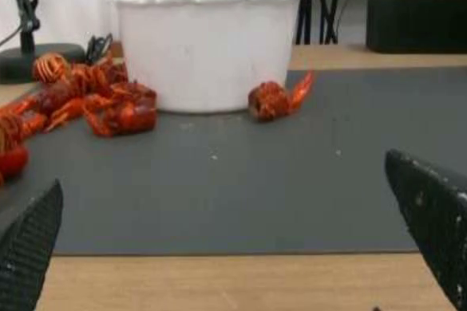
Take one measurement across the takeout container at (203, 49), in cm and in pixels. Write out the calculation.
Actual size ≈ 17.9 cm
Edges: (124, 52), (291, 47)
Size in pixels = √((291 - 124)² + (52 - 47)²) = 167 px
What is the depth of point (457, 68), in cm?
55.8
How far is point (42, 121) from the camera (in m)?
0.371
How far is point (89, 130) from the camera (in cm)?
37.3
